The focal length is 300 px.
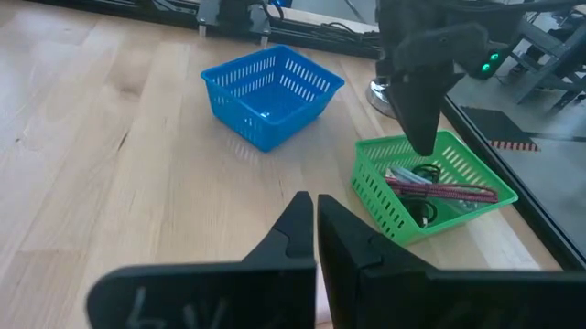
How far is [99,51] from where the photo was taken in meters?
0.406

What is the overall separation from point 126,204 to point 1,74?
23.8 centimetres

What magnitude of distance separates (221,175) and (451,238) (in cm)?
26.1

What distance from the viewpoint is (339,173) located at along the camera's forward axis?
0.354 metres

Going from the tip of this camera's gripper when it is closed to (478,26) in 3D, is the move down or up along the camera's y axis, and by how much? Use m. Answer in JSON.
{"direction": "up", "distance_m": 0.110}

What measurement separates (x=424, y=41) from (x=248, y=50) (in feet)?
1.207

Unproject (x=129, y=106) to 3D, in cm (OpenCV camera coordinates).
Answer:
(-19.3, -6.6, 34.7)

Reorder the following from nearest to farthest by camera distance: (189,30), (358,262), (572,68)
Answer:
(358,262) < (189,30) < (572,68)

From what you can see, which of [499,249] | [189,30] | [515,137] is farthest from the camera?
[515,137]

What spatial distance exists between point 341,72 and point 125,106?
0.356 meters

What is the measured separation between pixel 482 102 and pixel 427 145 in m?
3.022

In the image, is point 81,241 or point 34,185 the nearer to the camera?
point 81,241

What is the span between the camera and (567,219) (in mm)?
1825

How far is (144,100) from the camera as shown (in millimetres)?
359

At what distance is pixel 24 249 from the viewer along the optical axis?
0.711 ft

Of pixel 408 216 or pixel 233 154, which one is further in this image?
pixel 233 154

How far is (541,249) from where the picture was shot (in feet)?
1.133

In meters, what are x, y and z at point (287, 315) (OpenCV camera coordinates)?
(-0.001, 0.019, 0.037)

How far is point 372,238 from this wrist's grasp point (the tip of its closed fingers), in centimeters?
3.7

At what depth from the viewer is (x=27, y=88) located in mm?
328

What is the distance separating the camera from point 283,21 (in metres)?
0.577

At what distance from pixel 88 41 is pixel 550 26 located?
3785 mm

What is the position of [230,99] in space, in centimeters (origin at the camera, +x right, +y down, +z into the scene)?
(-6.8, -6.8, 31.8)

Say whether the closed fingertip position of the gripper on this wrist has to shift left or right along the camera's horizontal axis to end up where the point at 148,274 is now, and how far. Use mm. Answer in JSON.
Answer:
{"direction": "left", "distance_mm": 28}

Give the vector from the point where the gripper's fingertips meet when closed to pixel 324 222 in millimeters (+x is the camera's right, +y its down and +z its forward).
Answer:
(-2, -1, -23)

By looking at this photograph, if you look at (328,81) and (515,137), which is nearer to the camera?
(328,81)

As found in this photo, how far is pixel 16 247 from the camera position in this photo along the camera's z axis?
21.7cm
